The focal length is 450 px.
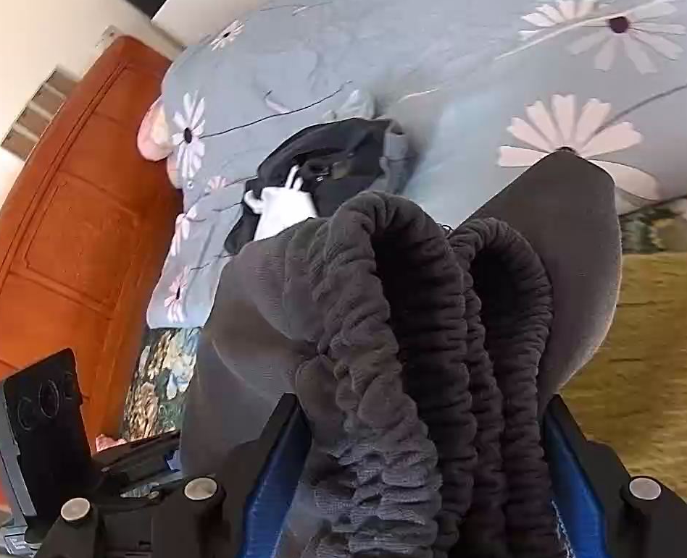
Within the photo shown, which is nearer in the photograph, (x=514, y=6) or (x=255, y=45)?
(x=514, y=6)

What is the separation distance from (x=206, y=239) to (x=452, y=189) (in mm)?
689

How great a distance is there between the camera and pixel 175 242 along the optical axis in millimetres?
1233

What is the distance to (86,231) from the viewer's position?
1.285 m

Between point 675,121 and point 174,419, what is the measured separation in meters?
1.123

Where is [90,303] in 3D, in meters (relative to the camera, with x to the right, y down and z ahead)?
(-0.816, 0.073, 1.251)

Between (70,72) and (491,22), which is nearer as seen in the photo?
(491,22)

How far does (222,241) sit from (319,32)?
2.143ft

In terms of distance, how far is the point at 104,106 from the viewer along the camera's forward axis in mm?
1404

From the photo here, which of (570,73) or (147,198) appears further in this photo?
(147,198)

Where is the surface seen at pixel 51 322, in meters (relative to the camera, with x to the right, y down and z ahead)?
(-0.906, 0.125, 1.145)

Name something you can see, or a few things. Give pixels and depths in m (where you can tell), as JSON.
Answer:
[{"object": "quilt", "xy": [638, 8], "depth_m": 0.461}, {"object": "pants", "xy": [413, 370]}]

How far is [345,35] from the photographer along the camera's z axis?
110.3 cm

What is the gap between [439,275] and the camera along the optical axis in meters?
0.104

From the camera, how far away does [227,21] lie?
1695 mm

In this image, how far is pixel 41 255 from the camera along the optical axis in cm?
116.6

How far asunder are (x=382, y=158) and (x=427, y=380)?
0.573m

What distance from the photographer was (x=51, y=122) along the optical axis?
1293 mm
